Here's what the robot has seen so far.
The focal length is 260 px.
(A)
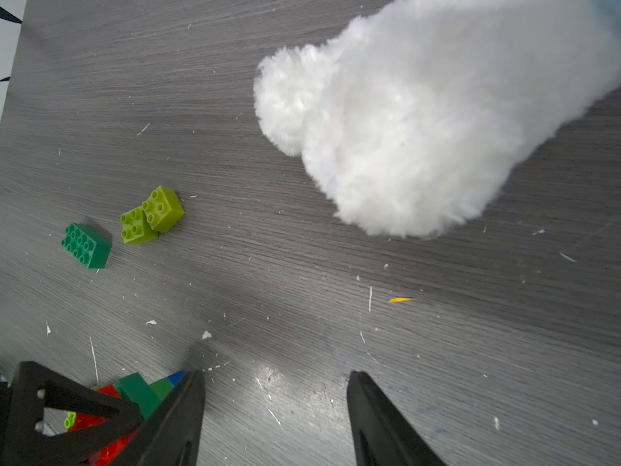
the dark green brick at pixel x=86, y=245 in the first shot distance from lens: 28 centimeters
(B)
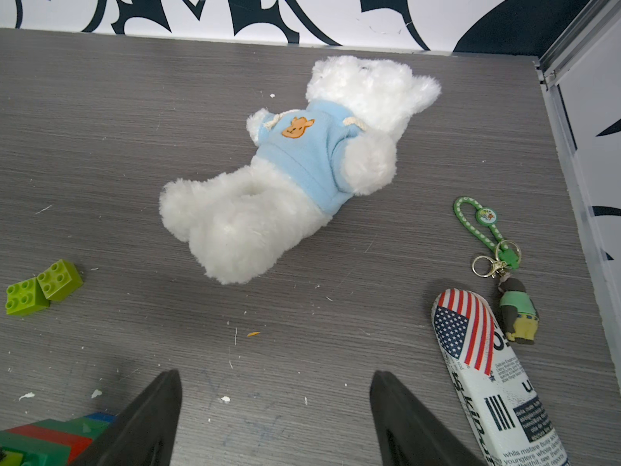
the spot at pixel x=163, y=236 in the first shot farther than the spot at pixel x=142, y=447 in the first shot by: 21 centimeters
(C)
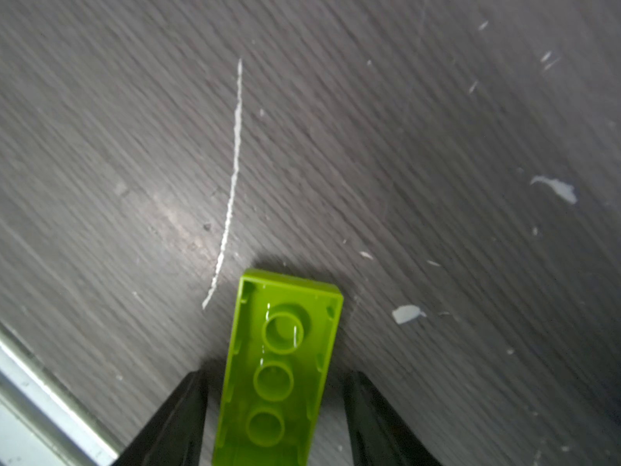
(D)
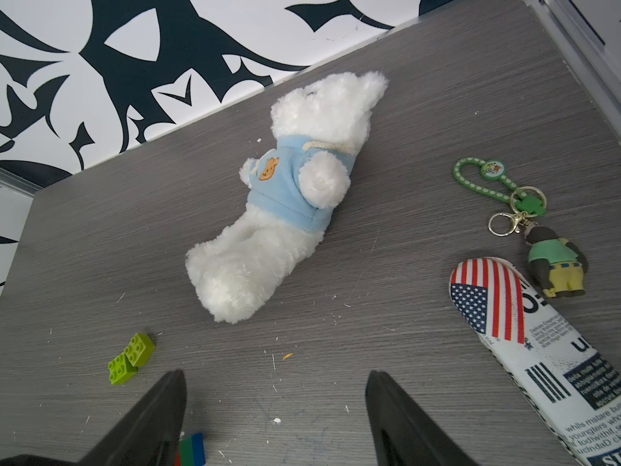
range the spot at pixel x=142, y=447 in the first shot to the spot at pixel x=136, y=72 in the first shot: 41 centimeters
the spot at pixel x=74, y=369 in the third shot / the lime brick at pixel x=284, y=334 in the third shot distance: 8 centimeters
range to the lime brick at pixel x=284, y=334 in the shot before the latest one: 8 centimeters
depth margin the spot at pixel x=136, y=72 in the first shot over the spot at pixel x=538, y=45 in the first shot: 22 centimeters
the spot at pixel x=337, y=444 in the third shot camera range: 10 centimeters
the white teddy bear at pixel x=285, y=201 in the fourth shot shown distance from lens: 28 centimeters
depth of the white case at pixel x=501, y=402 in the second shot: 24 centimeters
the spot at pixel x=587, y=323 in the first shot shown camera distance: 16 centimeters
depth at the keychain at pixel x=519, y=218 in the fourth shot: 29 centimeters
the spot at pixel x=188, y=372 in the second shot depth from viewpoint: 26 centimeters
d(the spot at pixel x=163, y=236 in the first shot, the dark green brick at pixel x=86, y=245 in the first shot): 11 centimeters
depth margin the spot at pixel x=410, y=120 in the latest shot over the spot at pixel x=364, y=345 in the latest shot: 8 centimeters
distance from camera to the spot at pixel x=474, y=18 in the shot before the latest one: 8 centimeters
